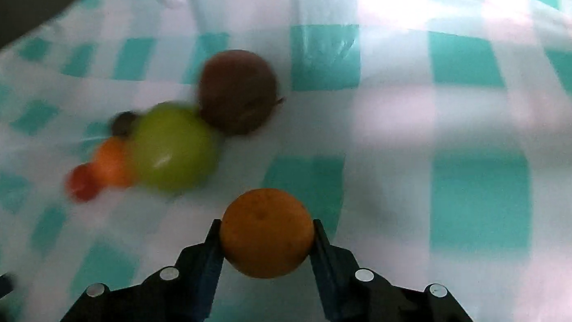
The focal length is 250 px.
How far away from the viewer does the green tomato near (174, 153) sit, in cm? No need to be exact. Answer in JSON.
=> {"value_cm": 15}
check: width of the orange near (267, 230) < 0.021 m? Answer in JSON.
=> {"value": false}
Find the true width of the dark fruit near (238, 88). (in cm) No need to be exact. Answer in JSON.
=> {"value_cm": 6}
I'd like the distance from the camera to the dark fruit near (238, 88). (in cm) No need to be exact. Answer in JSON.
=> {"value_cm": 16}
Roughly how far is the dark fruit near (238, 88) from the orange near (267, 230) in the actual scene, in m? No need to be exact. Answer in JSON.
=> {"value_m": 0.10}
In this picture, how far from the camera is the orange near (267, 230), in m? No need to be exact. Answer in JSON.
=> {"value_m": 0.10}
